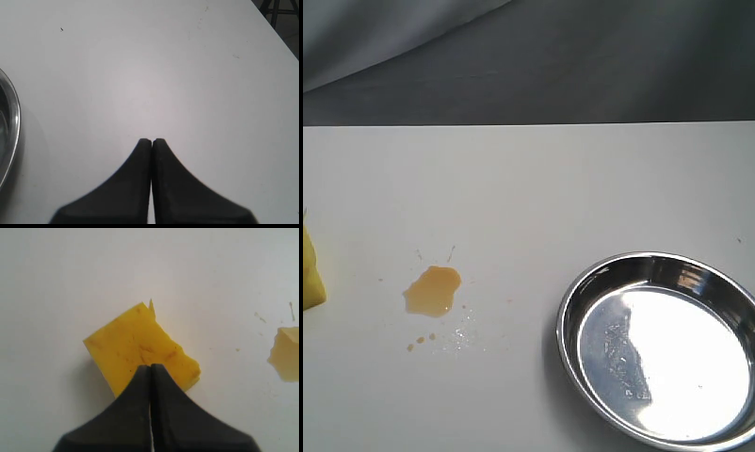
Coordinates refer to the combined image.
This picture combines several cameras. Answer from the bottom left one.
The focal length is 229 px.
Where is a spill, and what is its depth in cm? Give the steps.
Pixel: (286, 354)
Edge pixels: (283, 327), (283, 380)
Apparent size = 380 - 327 = 53 px
Real size: about 7.4 cm
Distance from the camera = focal length * real size / apparent size = 229 * 7.4 / 53 = 32.0 cm
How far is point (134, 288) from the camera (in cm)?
39.0
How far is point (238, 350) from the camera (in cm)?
32.2
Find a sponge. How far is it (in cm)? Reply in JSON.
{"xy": [135, 344], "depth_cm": 28.4}
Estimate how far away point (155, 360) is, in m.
0.273
